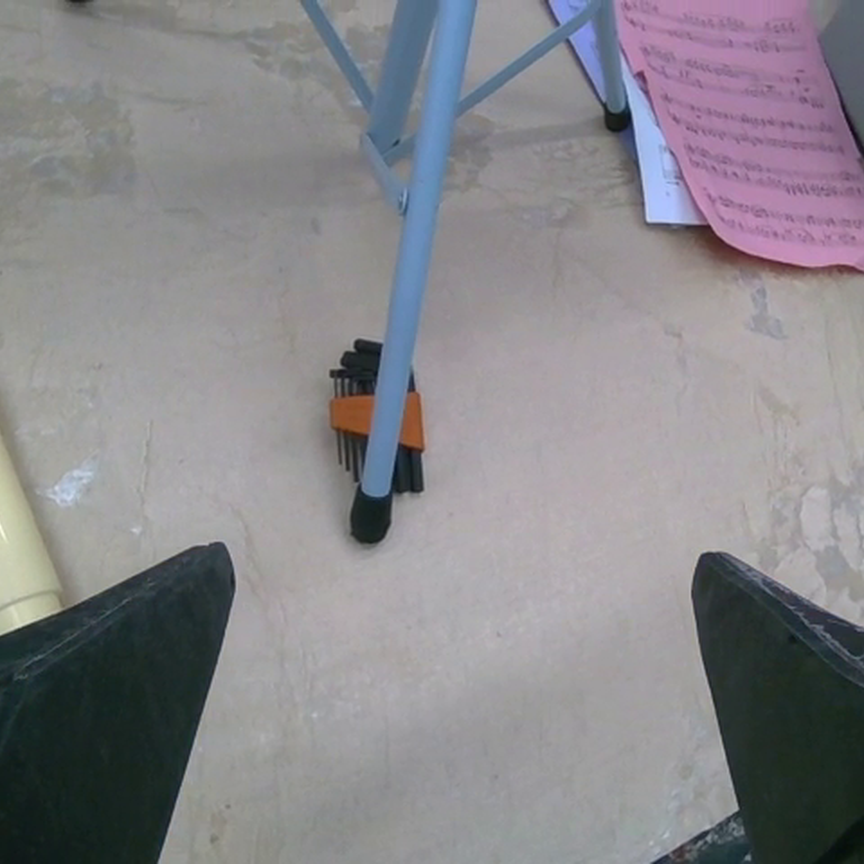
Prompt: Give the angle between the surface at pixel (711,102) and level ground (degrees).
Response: 3

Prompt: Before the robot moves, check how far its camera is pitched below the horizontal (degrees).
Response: 61

